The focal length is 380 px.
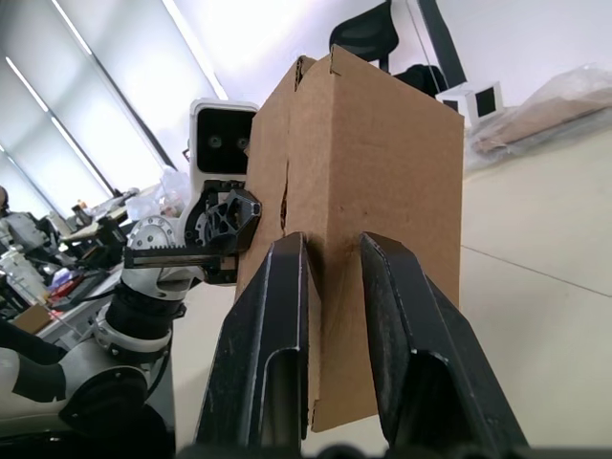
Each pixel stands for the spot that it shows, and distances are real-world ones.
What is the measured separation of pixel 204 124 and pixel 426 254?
0.507 ft

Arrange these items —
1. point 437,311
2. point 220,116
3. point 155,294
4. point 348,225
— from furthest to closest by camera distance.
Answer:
point 155,294 > point 220,116 > point 348,225 > point 437,311

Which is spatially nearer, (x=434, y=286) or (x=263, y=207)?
(x=434, y=286)

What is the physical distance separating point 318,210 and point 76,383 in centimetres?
31.6

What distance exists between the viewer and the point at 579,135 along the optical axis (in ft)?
1.73

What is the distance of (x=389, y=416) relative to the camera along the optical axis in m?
0.07

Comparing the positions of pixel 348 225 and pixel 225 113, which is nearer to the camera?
pixel 348 225

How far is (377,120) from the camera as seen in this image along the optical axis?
0.11 meters

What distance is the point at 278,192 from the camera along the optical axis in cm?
13.3

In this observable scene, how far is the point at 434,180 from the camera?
0.12 metres

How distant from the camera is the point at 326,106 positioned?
104 mm

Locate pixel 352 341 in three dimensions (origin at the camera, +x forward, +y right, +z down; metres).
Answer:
(0.102, 0.013, 0.032)

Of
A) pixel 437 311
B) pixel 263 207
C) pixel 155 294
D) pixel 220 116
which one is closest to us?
pixel 437 311

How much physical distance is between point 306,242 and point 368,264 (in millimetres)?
25

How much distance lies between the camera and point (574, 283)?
1.070ft

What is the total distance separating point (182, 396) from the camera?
1.553ft

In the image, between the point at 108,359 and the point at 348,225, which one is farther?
the point at 108,359

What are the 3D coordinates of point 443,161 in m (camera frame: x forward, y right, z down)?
(0.129, 0.047, -0.022)

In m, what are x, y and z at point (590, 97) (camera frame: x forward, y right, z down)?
(0.565, 0.435, -0.196)

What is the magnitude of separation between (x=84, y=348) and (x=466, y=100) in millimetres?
759

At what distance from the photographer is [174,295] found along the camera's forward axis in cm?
32.7

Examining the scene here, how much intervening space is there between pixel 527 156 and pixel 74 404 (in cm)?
62.5

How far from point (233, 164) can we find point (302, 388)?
0.19 m
